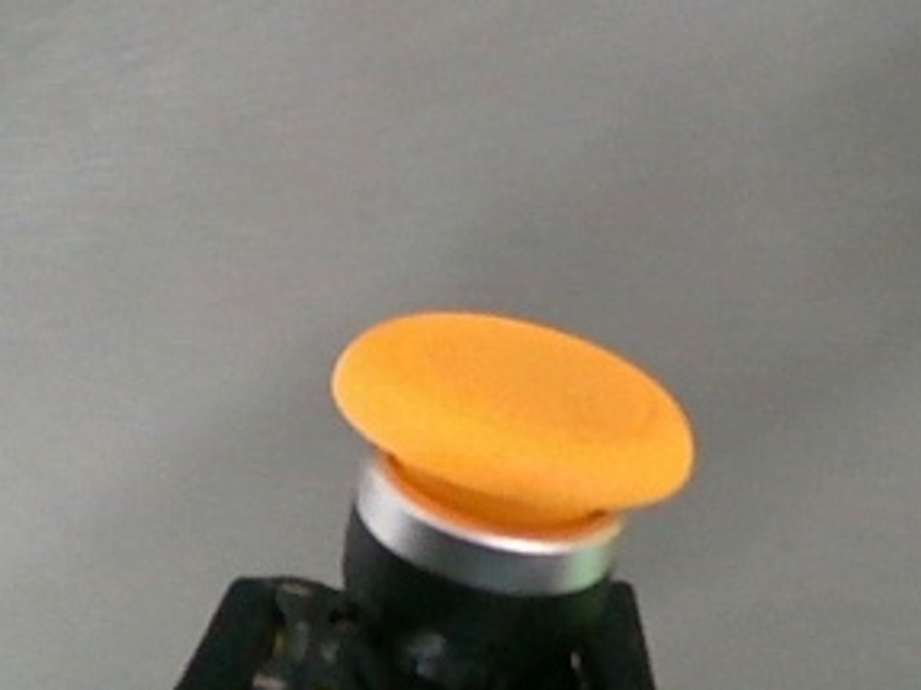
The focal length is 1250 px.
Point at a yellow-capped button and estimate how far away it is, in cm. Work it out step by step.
Location: (518, 425)
Opposite edges: (339, 365), (686, 481)
Size in the image = sqrt((686 - 339)^2 + (481 - 365)^2) = 366 px
Real size: about 3.8 cm
Depth = focal length * real size / size in the image = 1250 * 3.8 / 366 = 13.0 cm
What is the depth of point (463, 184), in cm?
27.6
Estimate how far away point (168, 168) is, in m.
0.289
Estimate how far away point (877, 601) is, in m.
0.301
